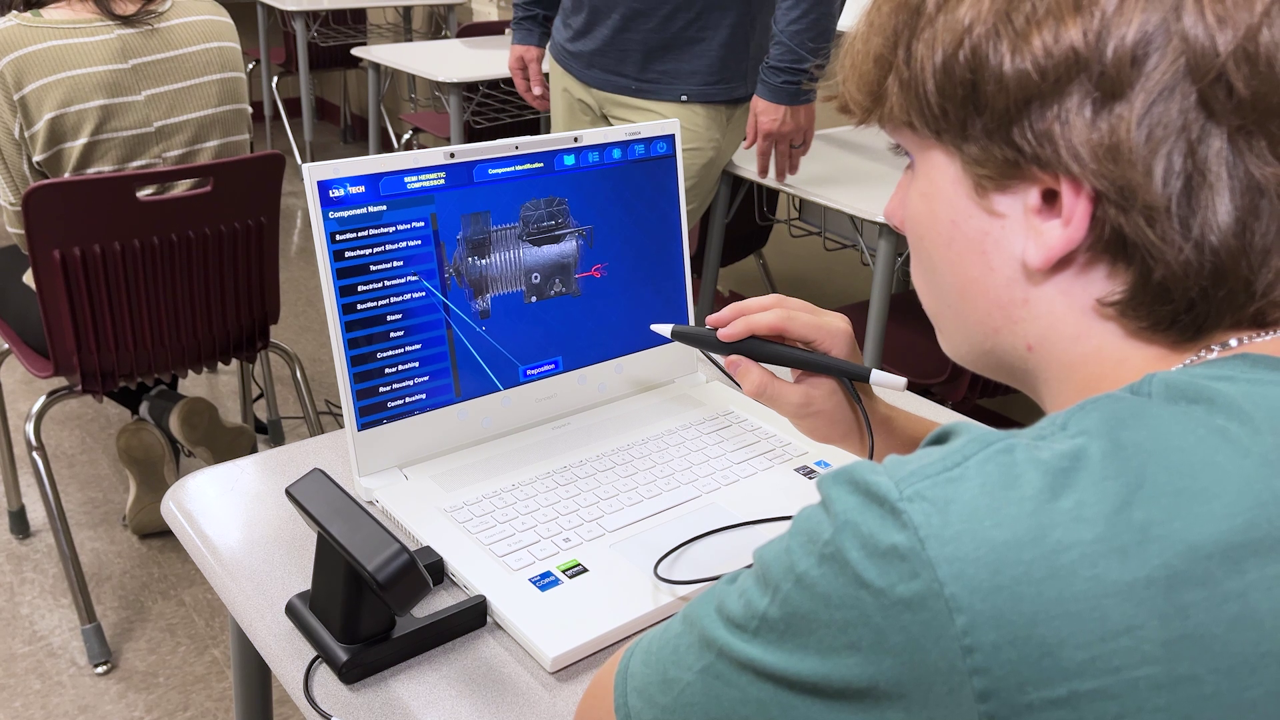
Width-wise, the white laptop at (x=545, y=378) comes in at 41 centimetres.
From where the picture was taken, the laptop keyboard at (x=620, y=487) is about 108 centimetres away.
